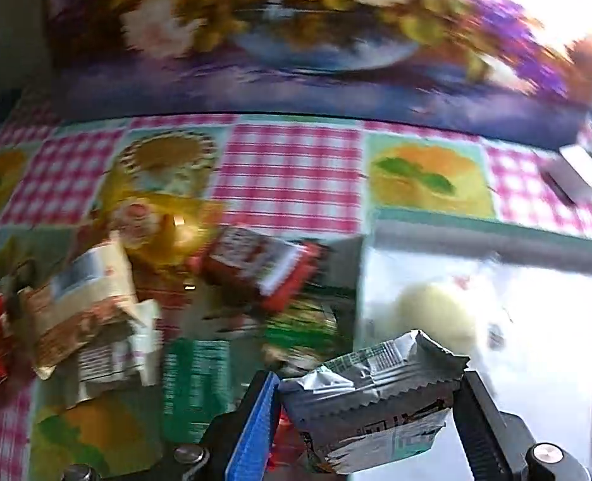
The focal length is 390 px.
Let me know the depth of pixel (x=435, y=379).
A: 748 mm B: 100 mm C: 383 mm D: 196 mm
=> B: 100 mm
Distance, the crumpled silver-and-green snack packet seen at (x=375, y=406) to the pale yellow wrapped snack seen at (x=438, y=311)?
A: 19 mm B: 126 mm C: 67 mm D: 36 mm
=> B: 126 mm
Determine whether the crumpled silver-and-green snack packet seen at (x=375, y=406) is positioned farther from the camera than the pale yellow wrapped snack seen at (x=438, y=311).
A: No B: Yes
=> A: No
Looking at this photo, would you say pixel (x=238, y=327) is nearer to the camera than pixel (x=386, y=149)?
A: No B: Yes
=> B: Yes
More than 600 mm between the camera and pixel (x=61, y=127)?
A: No B: Yes
=> A: No
Measure the straight-line distance from pixel (x=374, y=152) to pixel (x=238, y=327).
A: 105 mm B: 194 mm
=> B: 194 mm
